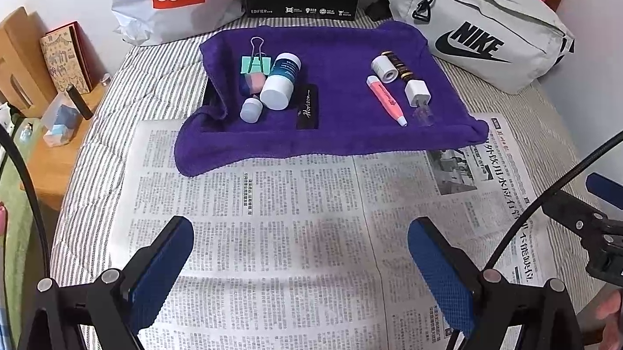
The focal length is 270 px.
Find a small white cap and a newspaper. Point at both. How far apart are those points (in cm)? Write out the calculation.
Small white cap: pixel (251, 110), depth ≈ 30.6 cm
Newspaper: pixel (296, 234), depth ≈ 24.8 cm
Gap in the image plane ≈ 13.7 cm
Depth gap = 30.6 - 24.8 = 5.8 cm
Total distance = sqrt(gap in the image plane^2 + depth gap^2) = sqrt(13.7^2 + 5.8^2) = 14.9 cm
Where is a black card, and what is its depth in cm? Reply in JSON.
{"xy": [307, 106], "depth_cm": 32.3}
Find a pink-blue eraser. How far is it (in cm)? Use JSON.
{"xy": [253, 84], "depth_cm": 33.2}
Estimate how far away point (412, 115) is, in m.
0.341
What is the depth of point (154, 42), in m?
0.411
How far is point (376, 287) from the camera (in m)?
0.216
